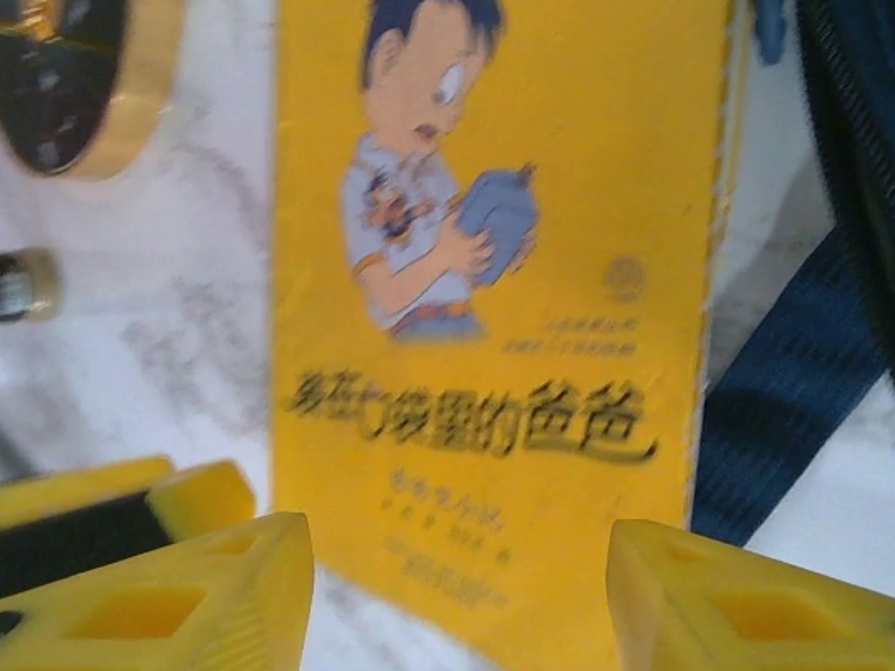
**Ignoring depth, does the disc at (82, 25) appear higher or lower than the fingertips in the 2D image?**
In the 2D image, the disc at (82, 25) appears higher than the fingertips.

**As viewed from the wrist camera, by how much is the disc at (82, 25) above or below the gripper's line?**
That's 2.4in up, gripper frame.

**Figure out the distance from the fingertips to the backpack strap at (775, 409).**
Approximately 3.2in.

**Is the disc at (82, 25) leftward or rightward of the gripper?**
Left.

